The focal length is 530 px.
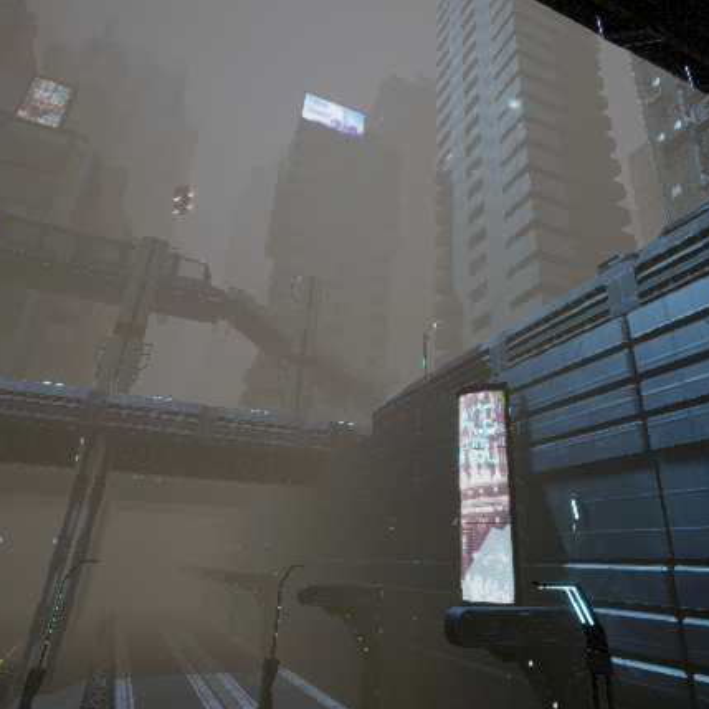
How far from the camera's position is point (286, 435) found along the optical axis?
34.8m

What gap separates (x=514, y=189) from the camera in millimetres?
45034

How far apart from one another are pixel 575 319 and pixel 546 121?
129ft

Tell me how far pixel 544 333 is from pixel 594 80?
163 feet

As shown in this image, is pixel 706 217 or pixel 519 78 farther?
pixel 519 78

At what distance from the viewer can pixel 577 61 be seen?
2098 inches

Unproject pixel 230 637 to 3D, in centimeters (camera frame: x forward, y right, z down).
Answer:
(4874, -996, 2312)

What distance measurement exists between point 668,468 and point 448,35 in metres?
73.0

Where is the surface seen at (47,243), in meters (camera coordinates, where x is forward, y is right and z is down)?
(57.94, -31.81, -11.92)

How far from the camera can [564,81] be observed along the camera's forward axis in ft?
164

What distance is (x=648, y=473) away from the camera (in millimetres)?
12412

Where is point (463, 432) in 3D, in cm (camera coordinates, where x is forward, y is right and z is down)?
(1938, 403, 275)

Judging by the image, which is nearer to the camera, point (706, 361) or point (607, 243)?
point (706, 361)

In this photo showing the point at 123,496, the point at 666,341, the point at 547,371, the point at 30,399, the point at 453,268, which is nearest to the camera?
the point at 666,341

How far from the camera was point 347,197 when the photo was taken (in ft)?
246

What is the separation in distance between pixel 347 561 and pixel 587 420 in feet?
59.7

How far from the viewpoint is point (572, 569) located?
1407 centimetres

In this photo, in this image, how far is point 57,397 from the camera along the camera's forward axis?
1213 inches

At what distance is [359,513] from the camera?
95.4 feet

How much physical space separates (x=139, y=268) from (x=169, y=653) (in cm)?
2834

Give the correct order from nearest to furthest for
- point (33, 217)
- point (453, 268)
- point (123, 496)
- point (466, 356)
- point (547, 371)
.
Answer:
point (547, 371), point (466, 356), point (123, 496), point (453, 268), point (33, 217)

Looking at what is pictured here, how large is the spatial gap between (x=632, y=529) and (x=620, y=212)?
139 ft

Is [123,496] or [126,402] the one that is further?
[123,496]
